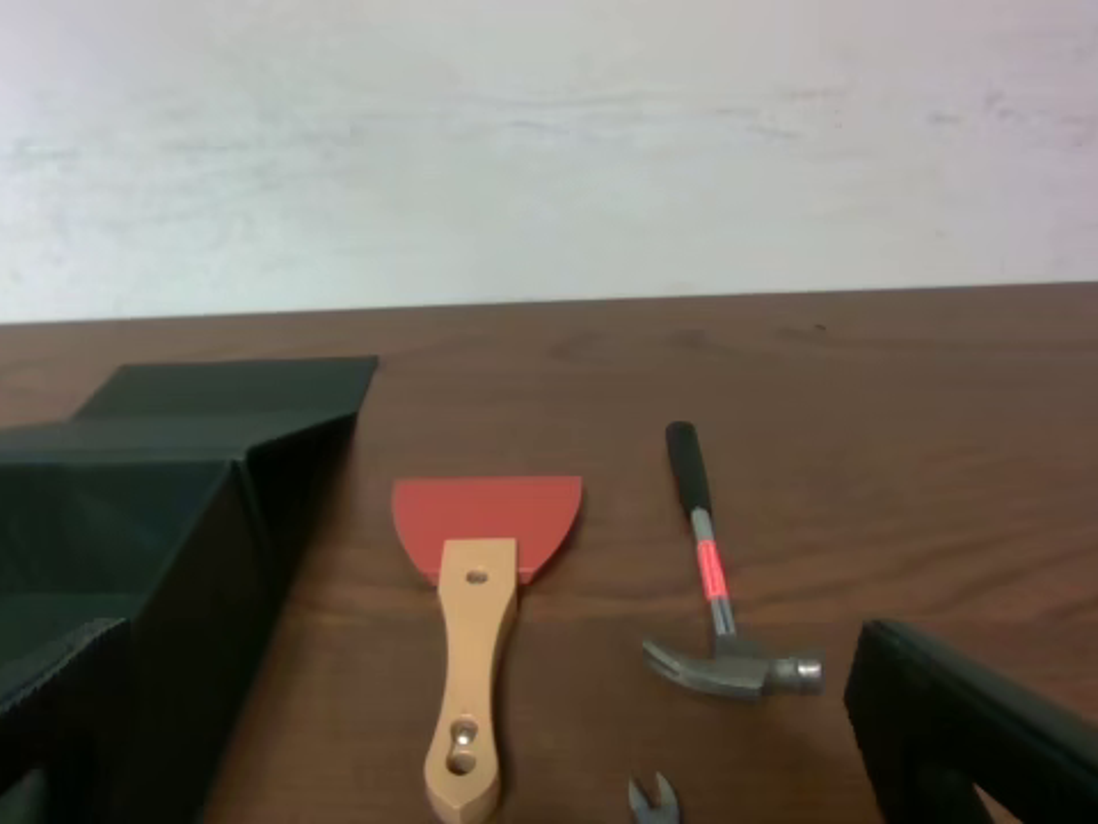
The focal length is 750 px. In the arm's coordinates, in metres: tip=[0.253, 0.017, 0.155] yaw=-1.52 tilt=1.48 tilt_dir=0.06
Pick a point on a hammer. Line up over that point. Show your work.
Hammer: pixel (737, 674)
Going straight down, the gripper lands: below the picture
Offset right in the picture: about 0.079 m
Offset up in the picture: about 0.133 m
Picture right, in the arm's axes = (cos(yaw), sin(yaw)) = (cos(-1.52), sin(-1.52)) = (0.051, -0.999)
Picture up, in the arm's axes = (-sin(yaw), cos(yaw)) = (0.999, 0.051)
Move = offset right * picture right + offset up * picture up = 0.079 * (0.051, -0.999) + 0.133 * (0.999, 0.051) = (0.137, -0.072) m
Target = tip + move = (0.253, 0.017) + (0.137, -0.072) = (0.390, -0.055) m
Length of the move = sqrt(0.137^2 + (-0.072)^2) = 0.155 m
Lined up already (within 0.02 m)? 0.155 >= 0.02, so no
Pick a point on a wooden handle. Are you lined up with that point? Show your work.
Wooden handle: pixel (479, 561)
Going straight down, the gripper lands: below the picture
Offset right in the picture: about -0.020 m
Offset up in the picture: about 0.189 m
Picture right, in the arm's axes = (cos(yaw), sin(yaw)) = (cos(-1.52), sin(-1.52)) = (0.051, -0.999)
Picture up, in the arm's axes = (-sin(yaw), cos(yaw)) = (0.999, 0.051)
Move = offset right * picture right + offset up * picture up = -0.020 * (0.051, -0.999) + 0.189 * (0.999, 0.051) = (0.188, 0.030) m
Target = tip + move = (0.253, 0.017) + (0.188, 0.030) = (0.441, 0.047) m
Length of the move = sqrt(0.188^2 + 0.030^2) = 0.190 m
Lined up (within 0.02 m)? 0.190 >= 0.02, so no
